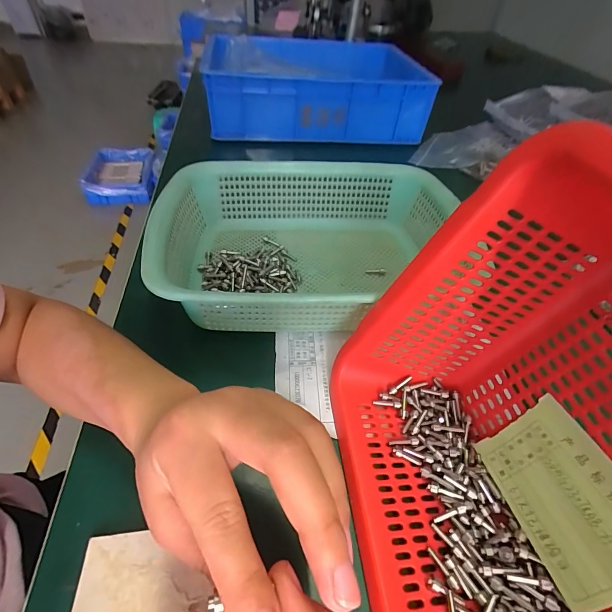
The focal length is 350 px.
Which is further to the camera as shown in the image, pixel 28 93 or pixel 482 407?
pixel 28 93

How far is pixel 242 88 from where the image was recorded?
51.9 cm

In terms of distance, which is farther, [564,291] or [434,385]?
[434,385]

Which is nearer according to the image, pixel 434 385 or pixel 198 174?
pixel 434 385

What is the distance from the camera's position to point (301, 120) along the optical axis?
1.921 feet

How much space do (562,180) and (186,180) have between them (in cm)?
32.4

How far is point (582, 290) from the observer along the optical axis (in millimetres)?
216

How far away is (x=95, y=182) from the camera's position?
141.4 cm

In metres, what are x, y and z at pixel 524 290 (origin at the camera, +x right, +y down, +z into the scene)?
(0.141, -0.010, 0.225)

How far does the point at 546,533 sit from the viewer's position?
20.5cm

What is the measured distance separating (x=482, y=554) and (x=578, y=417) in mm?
103

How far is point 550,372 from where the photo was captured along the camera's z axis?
229 millimetres

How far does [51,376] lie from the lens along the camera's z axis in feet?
0.77

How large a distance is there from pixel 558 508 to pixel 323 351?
19.5cm

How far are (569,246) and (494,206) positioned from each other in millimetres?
54

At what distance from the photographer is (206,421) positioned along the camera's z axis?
0.14 metres

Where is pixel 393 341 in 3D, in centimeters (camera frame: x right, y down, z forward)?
(6.6, 2.7, 26.5)

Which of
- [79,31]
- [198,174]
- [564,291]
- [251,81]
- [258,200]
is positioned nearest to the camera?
[564,291]

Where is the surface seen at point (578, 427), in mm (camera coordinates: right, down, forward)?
(163, 73, 209)

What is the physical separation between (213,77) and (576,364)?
1.812 ft

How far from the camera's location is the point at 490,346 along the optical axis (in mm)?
260

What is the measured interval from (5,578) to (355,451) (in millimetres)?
278

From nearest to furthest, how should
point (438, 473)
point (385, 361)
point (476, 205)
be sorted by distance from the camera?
point (476, 205) → point (438, 473) → point (385, 361)
